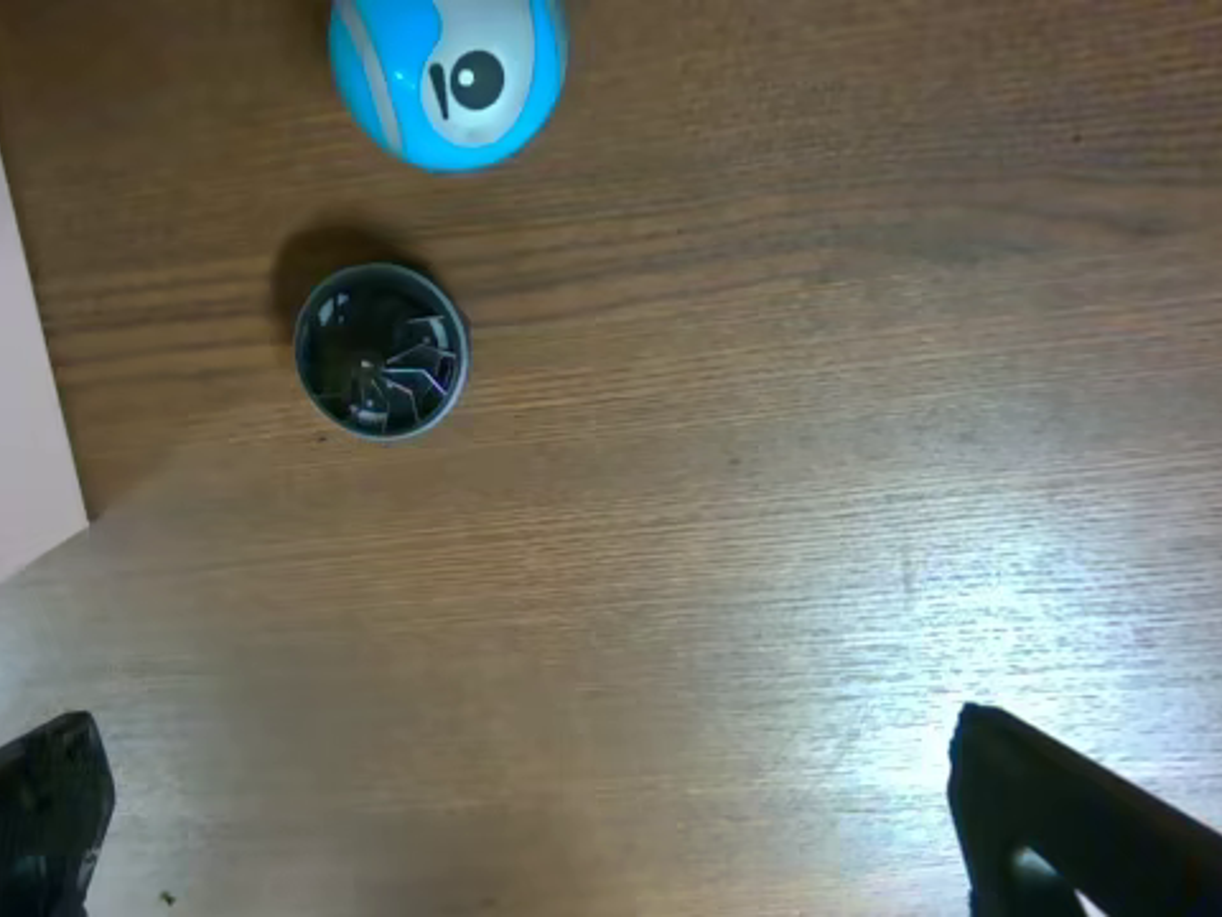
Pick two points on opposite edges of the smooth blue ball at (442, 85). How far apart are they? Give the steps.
True size ~ 5.5 cm
Endpoints: (339, 85), (561, 85)
Size in pixels = 561 - 339 = 222 px
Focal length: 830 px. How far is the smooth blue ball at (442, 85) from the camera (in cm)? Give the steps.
Distance from the camera = focal length * true size / size in pixels = 830 * 5.5 / 222 = 20.6 cm
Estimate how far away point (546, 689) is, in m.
0.30
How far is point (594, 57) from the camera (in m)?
0.24
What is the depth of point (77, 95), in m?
0.25
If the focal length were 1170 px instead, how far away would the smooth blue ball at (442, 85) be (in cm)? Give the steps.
Distance from the camera = focal length * true size / size in pixels = 1170 * 5.5 / 222 = 29.0 cm
